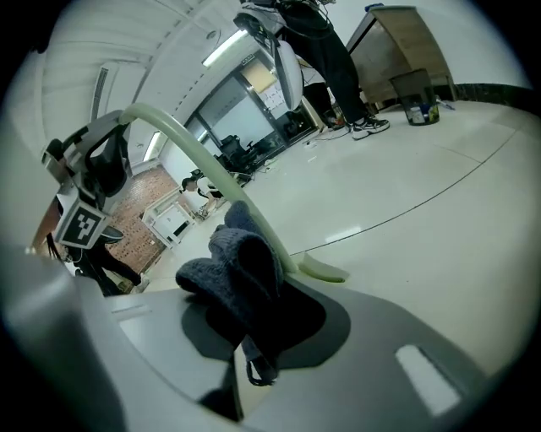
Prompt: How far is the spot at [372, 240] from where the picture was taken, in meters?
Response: 0.202m

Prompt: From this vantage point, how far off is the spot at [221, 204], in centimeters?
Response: 193.9cm

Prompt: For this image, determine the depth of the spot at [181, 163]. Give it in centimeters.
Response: 356.8cm

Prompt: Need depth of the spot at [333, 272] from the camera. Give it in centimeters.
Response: 16.0cm

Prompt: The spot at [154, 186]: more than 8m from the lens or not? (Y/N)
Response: N

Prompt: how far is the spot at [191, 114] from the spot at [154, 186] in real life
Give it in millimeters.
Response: 2603mm

